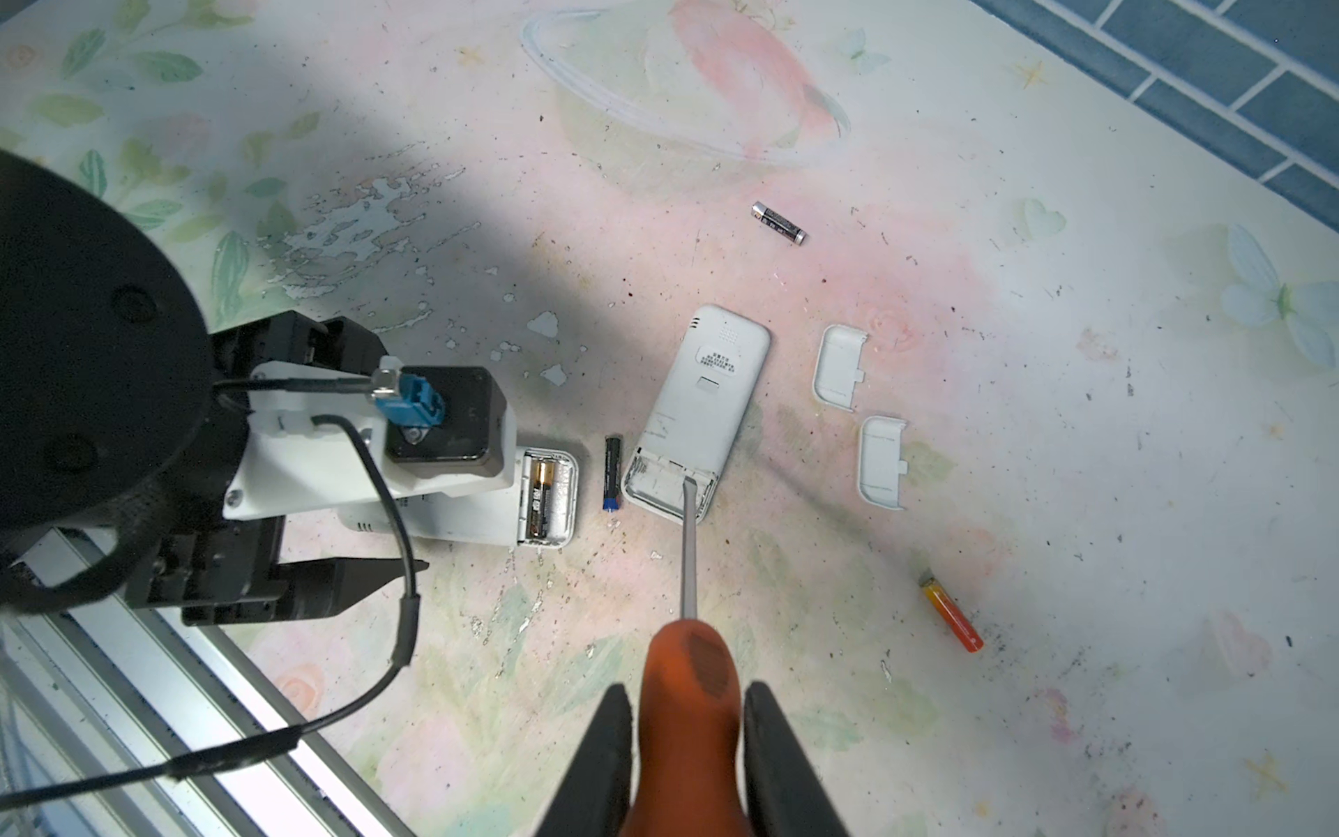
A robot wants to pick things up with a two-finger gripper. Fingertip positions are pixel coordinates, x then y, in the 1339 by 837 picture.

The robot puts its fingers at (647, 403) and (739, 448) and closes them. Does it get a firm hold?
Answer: Yes

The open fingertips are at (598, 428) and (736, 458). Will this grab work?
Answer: Yes

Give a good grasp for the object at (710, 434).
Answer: [[641, 397], [744, 458]]

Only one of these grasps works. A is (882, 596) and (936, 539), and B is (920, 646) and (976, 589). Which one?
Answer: B

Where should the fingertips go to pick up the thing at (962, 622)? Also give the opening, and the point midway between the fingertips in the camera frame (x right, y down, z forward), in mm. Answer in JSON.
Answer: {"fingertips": [[928, 632], [967, 599]], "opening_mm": 33, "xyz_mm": [162, 101, 288]}

